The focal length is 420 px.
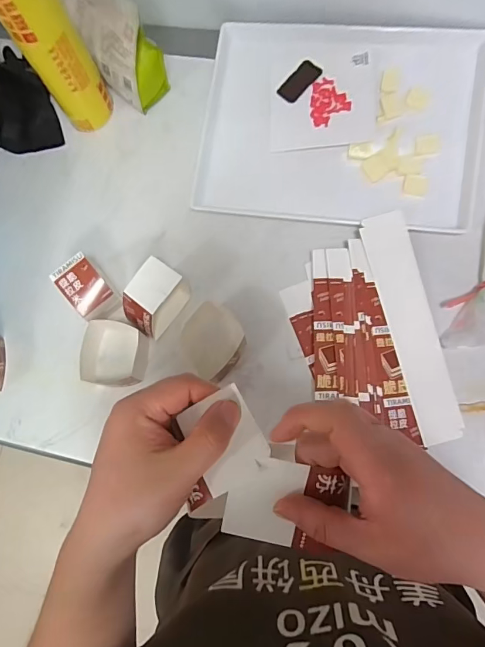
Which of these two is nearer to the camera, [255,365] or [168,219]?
[255,365]

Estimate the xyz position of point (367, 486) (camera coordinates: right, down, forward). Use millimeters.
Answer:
(70, 93, 231)

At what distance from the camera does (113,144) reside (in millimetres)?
787

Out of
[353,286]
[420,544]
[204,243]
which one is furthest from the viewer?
[204,243]

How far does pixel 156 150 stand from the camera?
773mm

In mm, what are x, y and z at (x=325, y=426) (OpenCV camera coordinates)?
(47, 60, 237)

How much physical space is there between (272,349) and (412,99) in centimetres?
44.8

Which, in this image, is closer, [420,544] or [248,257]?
[420,544]

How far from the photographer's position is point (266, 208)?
0.729 meters

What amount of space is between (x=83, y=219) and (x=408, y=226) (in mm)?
534

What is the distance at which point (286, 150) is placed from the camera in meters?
0.740

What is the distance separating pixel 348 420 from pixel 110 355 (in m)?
0.523

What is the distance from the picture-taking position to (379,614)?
0.944 ft

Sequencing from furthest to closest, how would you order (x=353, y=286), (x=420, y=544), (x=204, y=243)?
(x=204, y=243) > (x=353, y=286) > (x=420, y=544)

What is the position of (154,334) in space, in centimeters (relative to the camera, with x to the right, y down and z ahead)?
(-14.3, 2.1, 67.4)

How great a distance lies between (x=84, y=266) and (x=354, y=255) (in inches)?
15.82

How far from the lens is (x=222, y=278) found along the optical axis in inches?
27.47

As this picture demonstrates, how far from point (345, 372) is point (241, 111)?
0.464 m

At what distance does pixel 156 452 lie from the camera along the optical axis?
23.7cm

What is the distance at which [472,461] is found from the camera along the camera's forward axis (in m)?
0.601

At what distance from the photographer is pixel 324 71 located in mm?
756

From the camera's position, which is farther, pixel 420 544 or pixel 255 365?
pixel 255 365

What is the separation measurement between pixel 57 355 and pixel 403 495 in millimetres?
618
